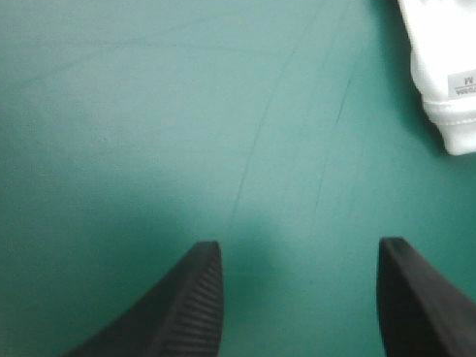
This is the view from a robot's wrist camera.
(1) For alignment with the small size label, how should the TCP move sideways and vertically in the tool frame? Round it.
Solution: 3 inches to the right; 1 inch up
